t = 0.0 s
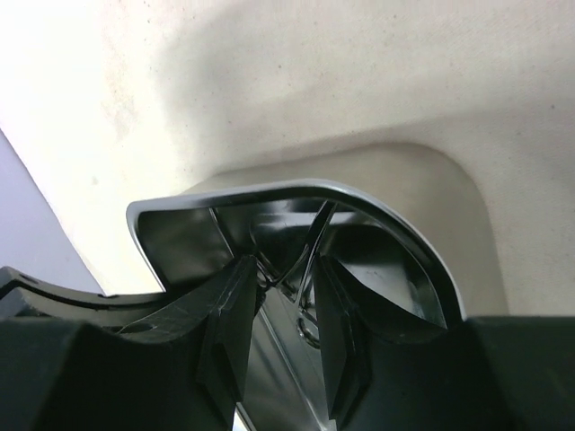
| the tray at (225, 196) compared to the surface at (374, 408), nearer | the surface at (374, 408) |
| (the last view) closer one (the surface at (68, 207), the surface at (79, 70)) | the surface at (79, 70) |
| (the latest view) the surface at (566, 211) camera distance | 0.086 m |
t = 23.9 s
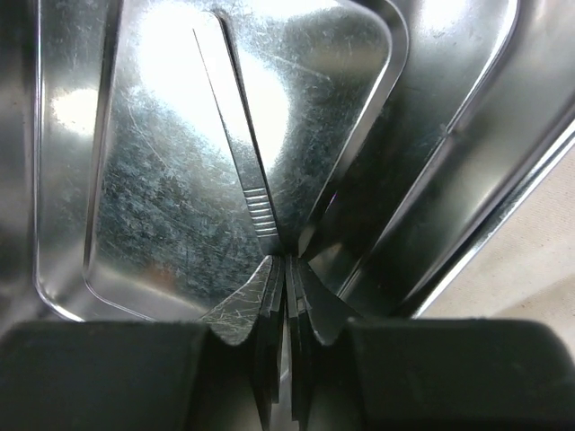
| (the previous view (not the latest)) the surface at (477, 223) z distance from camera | 0.098 m |
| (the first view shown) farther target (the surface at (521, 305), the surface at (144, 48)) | the surface at (144, 48) |
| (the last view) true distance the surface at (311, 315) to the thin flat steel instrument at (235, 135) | 0.076 m |
